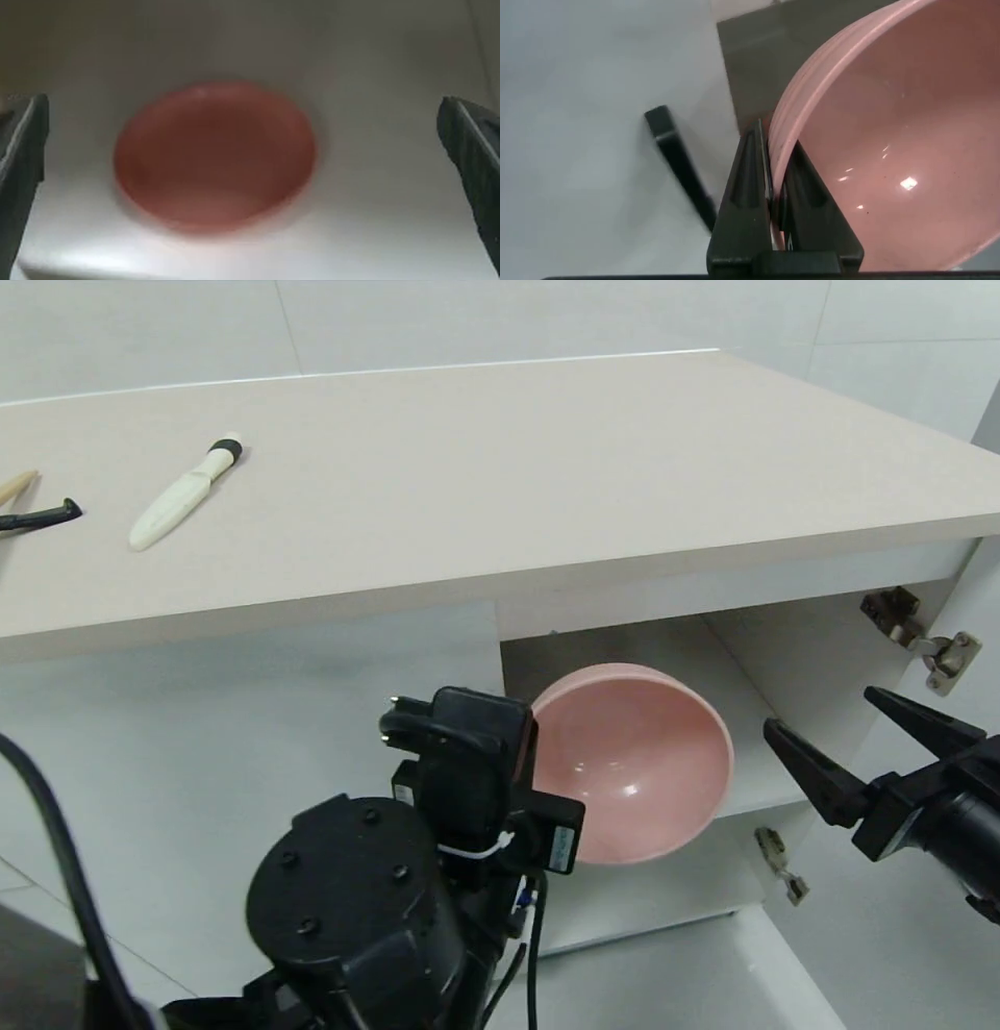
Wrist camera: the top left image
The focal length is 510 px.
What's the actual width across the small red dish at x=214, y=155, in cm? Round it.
17 centimeters
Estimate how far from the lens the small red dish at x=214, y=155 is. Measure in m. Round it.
0.45 meters
